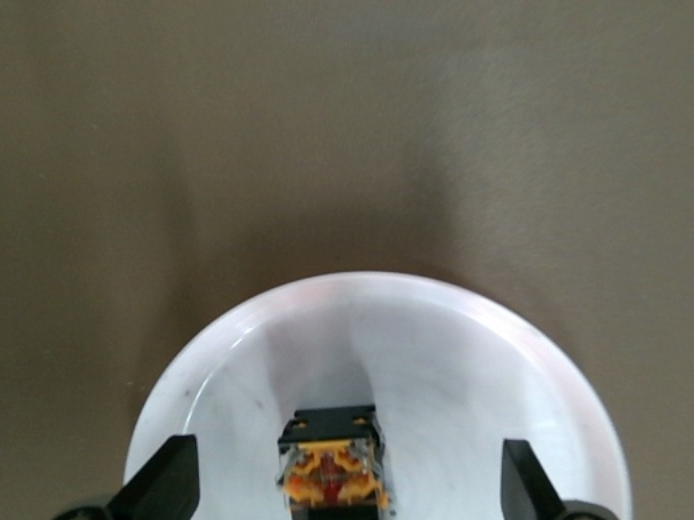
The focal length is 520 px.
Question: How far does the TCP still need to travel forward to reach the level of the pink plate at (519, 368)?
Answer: Approximately 2.6 centimetres

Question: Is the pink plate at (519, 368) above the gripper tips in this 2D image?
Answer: Yes

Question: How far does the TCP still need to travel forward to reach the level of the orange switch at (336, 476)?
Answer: Approximately 0.9 centimetres

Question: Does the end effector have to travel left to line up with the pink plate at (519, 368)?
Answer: No

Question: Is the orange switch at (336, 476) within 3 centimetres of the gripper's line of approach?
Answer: Yes

